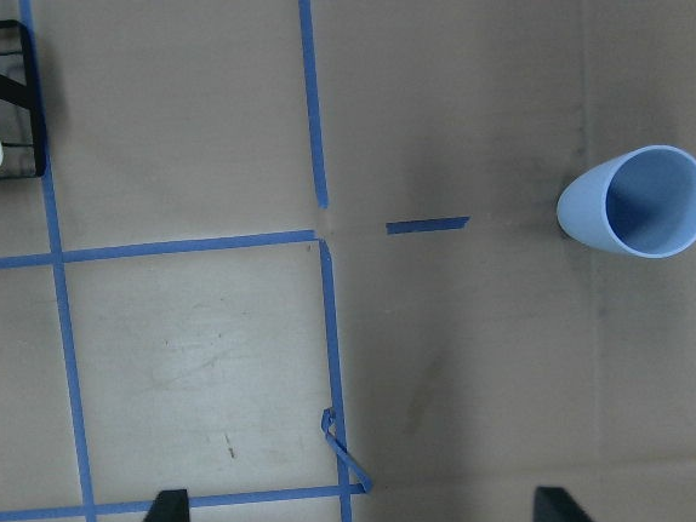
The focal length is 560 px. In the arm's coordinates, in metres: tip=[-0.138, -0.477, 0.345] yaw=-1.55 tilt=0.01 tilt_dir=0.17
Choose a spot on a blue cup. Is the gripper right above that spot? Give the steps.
Blue cup: at (637, 205)
Where the gripper would land: (335, 318)
Gap right in the image ≈ 0.251 m
Gap up in the image ≈ 0.097 m
Image right, in the arm's axes = (cos(yaw), sin(yaw)) = (cos(-1.55), sin(-1.55)) = (0.021, -1.000)
Image up, in the arm's axes = (-sin(yaw), cos(yaw)) = (1.000, 0.021)
Move = gap right × image right + gap up × image up = 0.251 × (0.021, -1.000) + 0.097 × (1.000, 0.021) = (0.102, -0.249) m
Goal = tip + move = (-0.138, -0.477) + (0.102, -0.249) = (-0.036, -0.726) m
Length of the move = √(0.102² + (-0.249)²) = 0.269 m
Lined up (within 0.02 m)? 0.269 ≥ 0.02, so no
